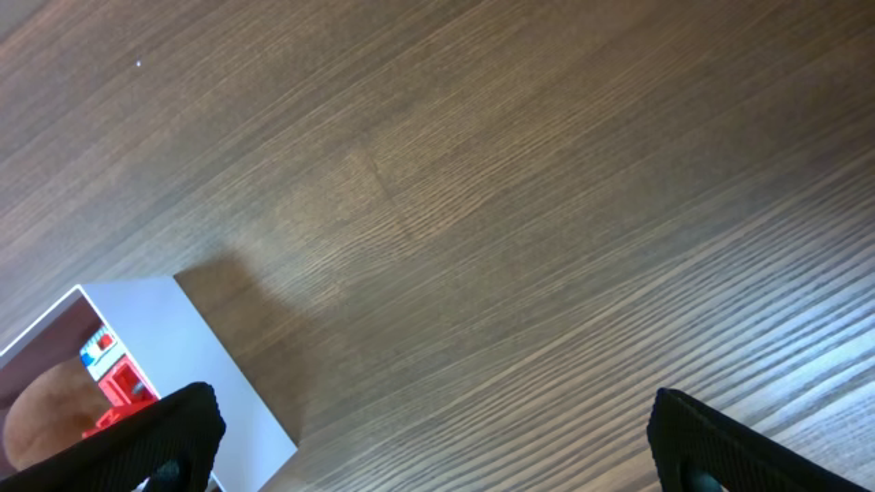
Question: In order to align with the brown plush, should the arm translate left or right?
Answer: left

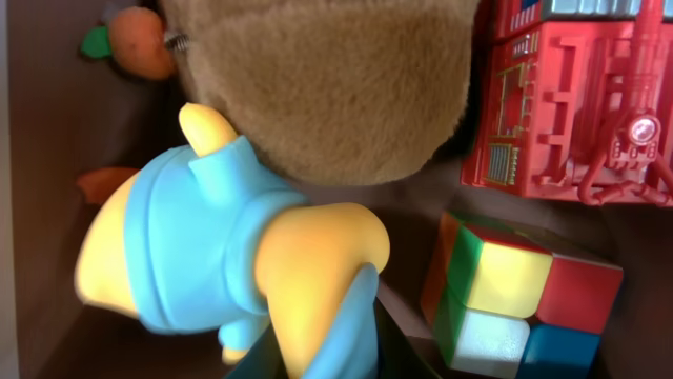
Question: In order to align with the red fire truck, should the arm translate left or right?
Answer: right

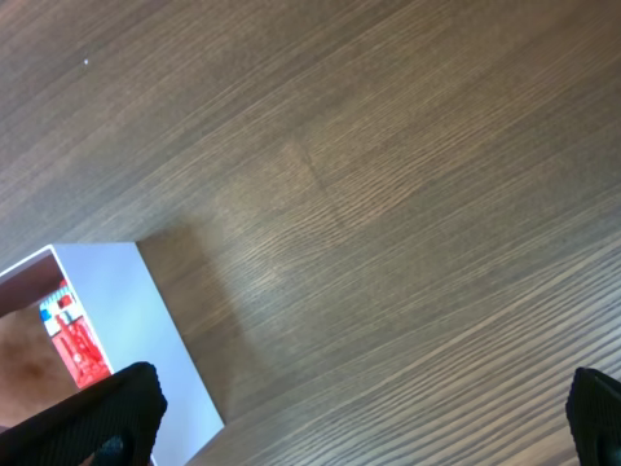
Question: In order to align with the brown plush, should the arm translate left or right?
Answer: left

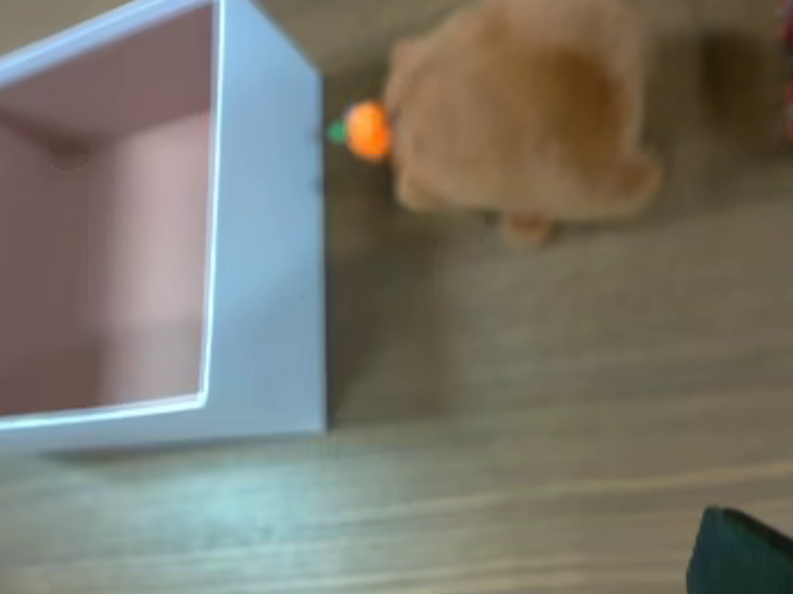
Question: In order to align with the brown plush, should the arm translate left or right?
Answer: right

